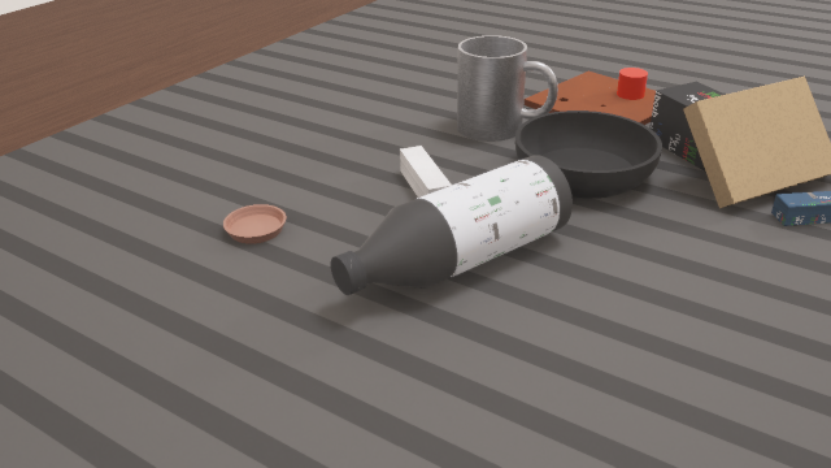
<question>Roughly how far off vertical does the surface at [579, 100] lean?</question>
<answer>90°</answer>
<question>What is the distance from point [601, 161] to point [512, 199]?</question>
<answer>20.8 cm</answer>
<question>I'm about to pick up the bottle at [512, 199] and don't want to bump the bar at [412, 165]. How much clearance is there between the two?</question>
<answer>3.8 cm</answer>
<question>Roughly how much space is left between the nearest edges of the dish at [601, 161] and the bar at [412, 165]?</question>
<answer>7.8 cm</answer>
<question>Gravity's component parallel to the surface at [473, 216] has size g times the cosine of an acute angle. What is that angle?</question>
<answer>45°</answer>
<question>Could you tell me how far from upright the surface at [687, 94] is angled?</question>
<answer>90°</answer>
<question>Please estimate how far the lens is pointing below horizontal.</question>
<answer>32°</answer>
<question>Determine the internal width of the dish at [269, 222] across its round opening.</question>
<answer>5.0 cm</answer>
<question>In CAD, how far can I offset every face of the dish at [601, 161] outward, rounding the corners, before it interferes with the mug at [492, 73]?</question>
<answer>1.6 cm</answer>
